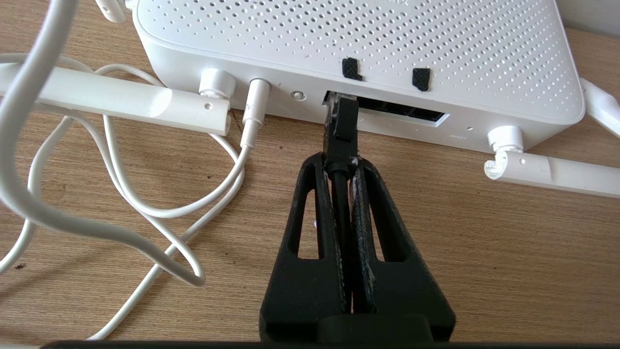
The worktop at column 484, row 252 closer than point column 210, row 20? nope
